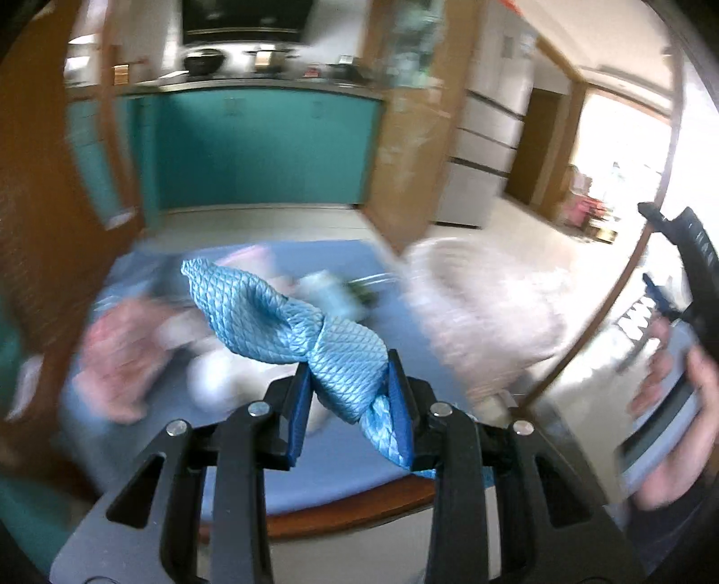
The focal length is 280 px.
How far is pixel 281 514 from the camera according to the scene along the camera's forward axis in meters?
0.155

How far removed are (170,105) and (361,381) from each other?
163.4cm

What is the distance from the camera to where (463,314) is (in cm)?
29.2

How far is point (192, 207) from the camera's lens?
1399 millimetres

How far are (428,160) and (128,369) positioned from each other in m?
1.215

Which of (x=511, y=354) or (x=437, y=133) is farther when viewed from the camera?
(x=437, y=133)

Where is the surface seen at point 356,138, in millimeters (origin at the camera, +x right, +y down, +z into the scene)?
(46, -897, 1475)

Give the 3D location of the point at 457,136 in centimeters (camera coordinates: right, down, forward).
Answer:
(42.5, -60.0, 90.6)

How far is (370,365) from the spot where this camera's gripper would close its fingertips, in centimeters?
2.8

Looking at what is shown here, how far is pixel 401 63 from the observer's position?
1.147 meters

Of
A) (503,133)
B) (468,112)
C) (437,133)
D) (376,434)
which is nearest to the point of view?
(376,434)

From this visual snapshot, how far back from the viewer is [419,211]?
3.864 ft

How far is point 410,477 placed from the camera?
19.3 cm

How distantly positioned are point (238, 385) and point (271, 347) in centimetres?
13.0

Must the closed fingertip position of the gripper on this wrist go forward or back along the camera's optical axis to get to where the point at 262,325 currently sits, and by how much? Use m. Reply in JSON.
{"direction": "back", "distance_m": 0.028}

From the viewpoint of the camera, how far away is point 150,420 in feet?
0.612

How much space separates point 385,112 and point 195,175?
1.154 metres

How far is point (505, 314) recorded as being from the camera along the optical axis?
480 millimetres

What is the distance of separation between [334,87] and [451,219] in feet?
3.913

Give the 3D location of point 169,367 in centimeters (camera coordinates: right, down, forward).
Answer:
(-18.8, 8.2, 23.8)

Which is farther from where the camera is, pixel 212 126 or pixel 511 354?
pixel 212 126

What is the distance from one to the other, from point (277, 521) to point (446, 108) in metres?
1.259

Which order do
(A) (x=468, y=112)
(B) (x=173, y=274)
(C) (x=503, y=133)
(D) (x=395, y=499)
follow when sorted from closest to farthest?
(D) (x=395, y=499) < (B) (x=173, y=274) < (A) (x=468, y=112) < (C) (x=503, y=133)

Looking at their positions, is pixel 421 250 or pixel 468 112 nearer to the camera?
pixel 421 250

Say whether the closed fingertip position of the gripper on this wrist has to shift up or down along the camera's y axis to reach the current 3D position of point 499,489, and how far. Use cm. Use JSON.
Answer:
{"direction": "down", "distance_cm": 2.1}

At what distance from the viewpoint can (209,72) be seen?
3.502 feet

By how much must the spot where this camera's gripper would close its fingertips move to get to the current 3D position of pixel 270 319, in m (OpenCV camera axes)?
(-0.030, -0.023, -0.025)
